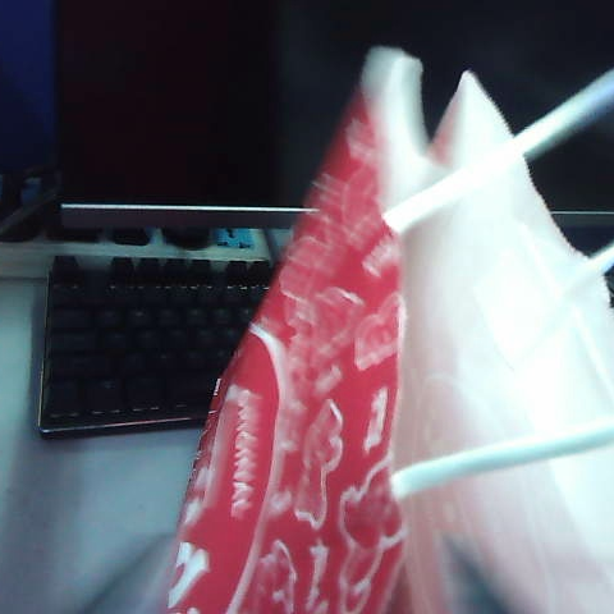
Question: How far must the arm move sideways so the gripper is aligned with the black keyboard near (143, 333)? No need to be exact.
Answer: 0.15 meters to the left

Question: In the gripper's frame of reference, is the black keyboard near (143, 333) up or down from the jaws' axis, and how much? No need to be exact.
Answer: 0.14 meters down

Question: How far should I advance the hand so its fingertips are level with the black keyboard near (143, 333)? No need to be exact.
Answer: 0.29 meters

